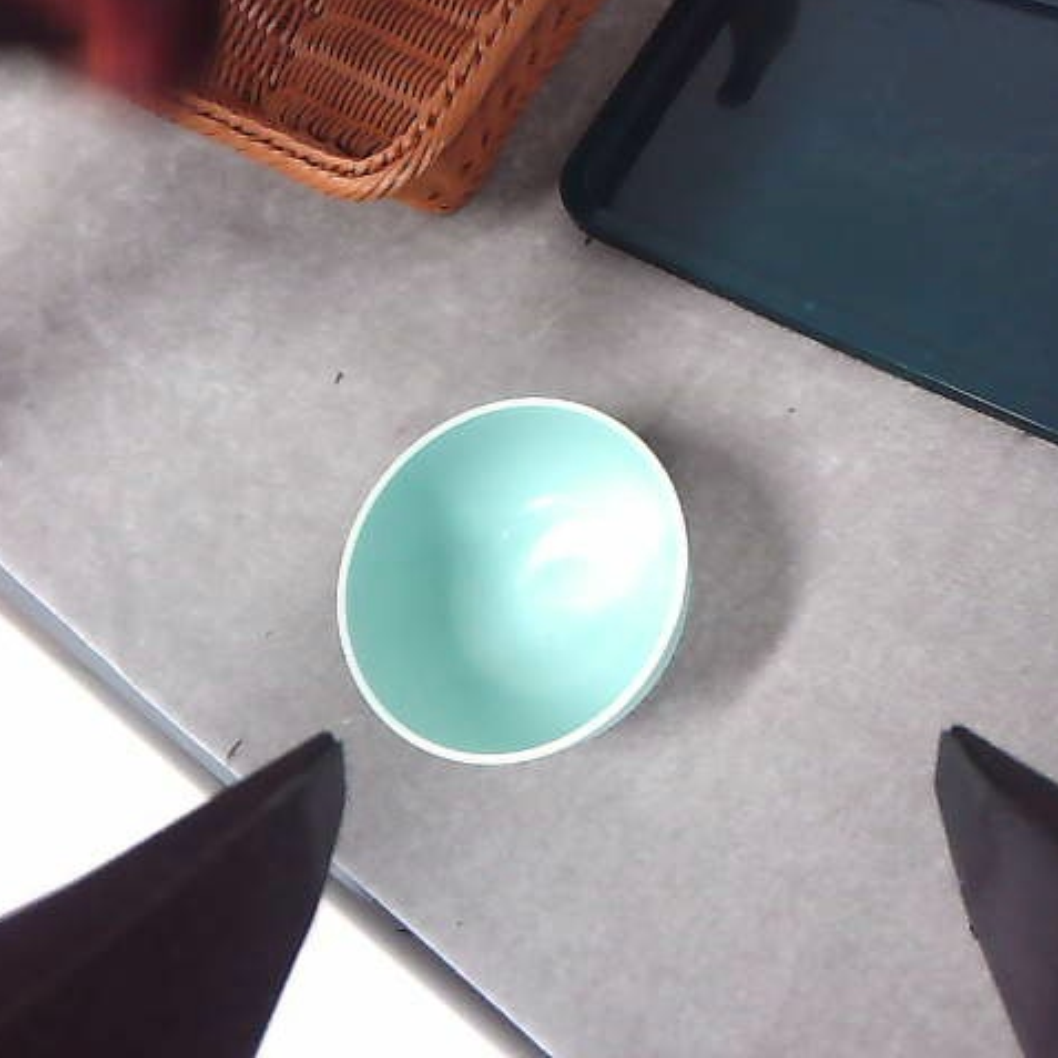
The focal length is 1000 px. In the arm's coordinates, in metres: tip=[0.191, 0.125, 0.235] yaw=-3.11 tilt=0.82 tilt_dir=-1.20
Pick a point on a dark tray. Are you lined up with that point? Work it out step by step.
Dark tray: pixel (957, 207)
Where the gripper would land if lowered vertically: (867, 869)
Gap right in the image ≈ 0.049 m
Gap up in the image ≈ 0.228 m
Image right, in the arm's axes = (cos(yaw), sin(yaw)) = (cos(-3.11), sin(-3.11)) = (-1.000, -0.032)
Image up, in the arm's axes = (-sin(yaw), cos(yaw)) = (0.032, -1.000)
Move = gap right × image right + gap up × image up = 0.049 × (-1.000, -0.032) + 0.228 × (0.032, -1.000) = (-0.042, -0.230) m
New position = tip + move = (0.191, 0.125) + (-0.042, -0.230) = (0.149, -0.105) m
Distance to move = √((-0.042)² + (-0.230)²) = 0.234 m
Lined up (within 0.02 m)? 0.234 ≥ 0.02, so no
